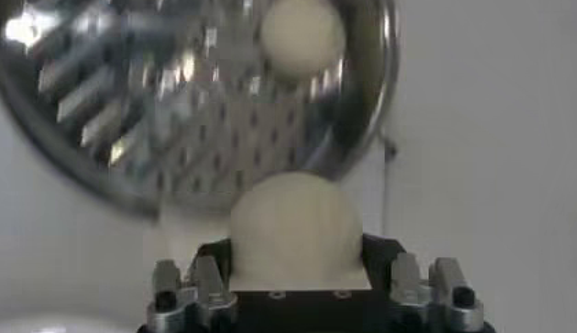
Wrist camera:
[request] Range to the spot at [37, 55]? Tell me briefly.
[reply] The depth is 0.305 metres.
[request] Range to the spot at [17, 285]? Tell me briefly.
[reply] The depth is 0.408 metres.
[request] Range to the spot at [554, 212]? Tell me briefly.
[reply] The depth is 0.735 metres.
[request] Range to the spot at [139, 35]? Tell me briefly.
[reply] The depth is 0.342 metres.
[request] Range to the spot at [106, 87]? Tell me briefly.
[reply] The depth is 0.325 metres.
